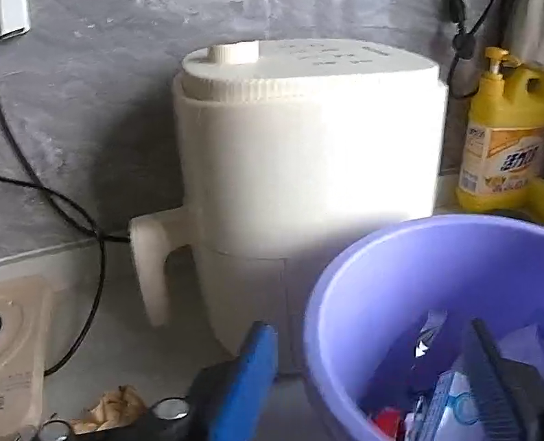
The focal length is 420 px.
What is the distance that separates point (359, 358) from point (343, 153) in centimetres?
13.2

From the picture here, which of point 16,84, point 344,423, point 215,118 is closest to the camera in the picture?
point 344,423

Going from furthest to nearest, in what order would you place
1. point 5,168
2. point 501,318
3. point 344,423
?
point 5,168, point 501,318, point 344,423

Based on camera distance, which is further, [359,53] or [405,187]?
[359,53]

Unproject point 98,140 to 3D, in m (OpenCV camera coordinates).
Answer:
(-0.196, -0.086, 0.434)

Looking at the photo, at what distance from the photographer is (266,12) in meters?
0.42

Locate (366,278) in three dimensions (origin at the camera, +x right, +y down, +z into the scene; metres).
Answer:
(0.056, 0.035, 0.245)

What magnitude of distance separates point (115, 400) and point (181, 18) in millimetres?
366

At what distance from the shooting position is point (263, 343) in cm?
10.8

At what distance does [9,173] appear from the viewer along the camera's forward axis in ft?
1.36

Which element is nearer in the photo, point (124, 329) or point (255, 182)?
point (255, 182)

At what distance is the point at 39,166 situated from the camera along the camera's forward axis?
42.5 cm

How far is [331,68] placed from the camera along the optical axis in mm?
260

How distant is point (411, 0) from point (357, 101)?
0.30m

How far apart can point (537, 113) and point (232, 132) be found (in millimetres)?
466

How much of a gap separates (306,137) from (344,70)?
0.05 m

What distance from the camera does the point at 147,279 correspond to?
367mm

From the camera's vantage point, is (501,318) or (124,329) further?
(124,329)

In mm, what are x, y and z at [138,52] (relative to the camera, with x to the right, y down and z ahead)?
(-146, -172, 403)

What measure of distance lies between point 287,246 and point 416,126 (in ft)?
0.40

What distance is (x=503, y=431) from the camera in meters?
0.07

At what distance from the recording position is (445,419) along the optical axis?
22.1cm

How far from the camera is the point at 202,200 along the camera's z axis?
11.61 inches
